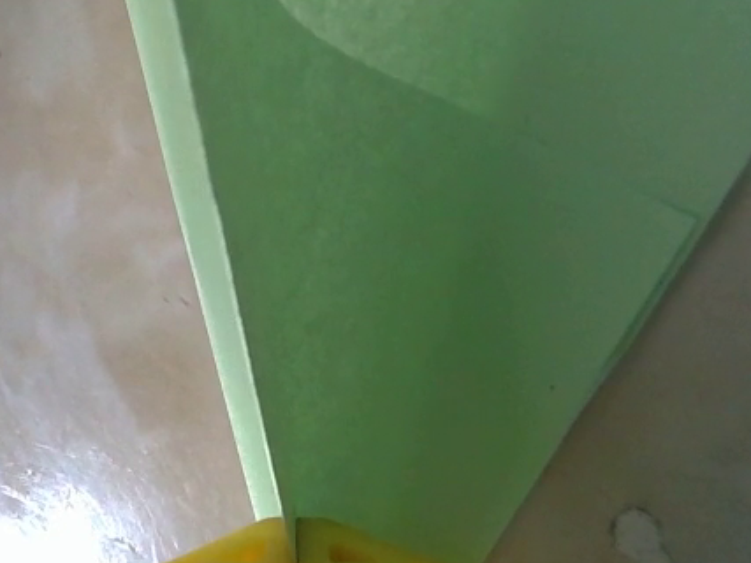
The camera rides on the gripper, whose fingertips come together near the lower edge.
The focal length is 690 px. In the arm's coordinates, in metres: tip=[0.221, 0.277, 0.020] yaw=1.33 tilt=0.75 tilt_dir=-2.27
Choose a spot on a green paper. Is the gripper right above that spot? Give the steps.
Green paper: at (465, 270)
Going straight down, the gripper lands at: (333, 530)
Error right in the image ≈ 0.019 m
Error up in the image ≈ 0.040 m
Image right, in the arm's axes = (cos(yaw), sin(yaw)) = (cos(1.33), sin(1.33)) = (0.238, 0.971)
Image up, in the arm's axes = (-sin(yaw), cos(yaw)) = (-0.971, 0.238)
Move = error right × image right + error up × image up = 0.019 × (0.238, 0.971) + 0.040 × (-0.971, 0.238) = (-0.034, 0.028) m
New position = tip + move = (0.221, 0.277) + (-0.034, 0.028) = (0.187, 0.305) m
Distance to move = √((-0.034)² + 0.028²) = 0.044 m
Lined up (within 0.02 m)? 0.044 ≥ 0.02, so no
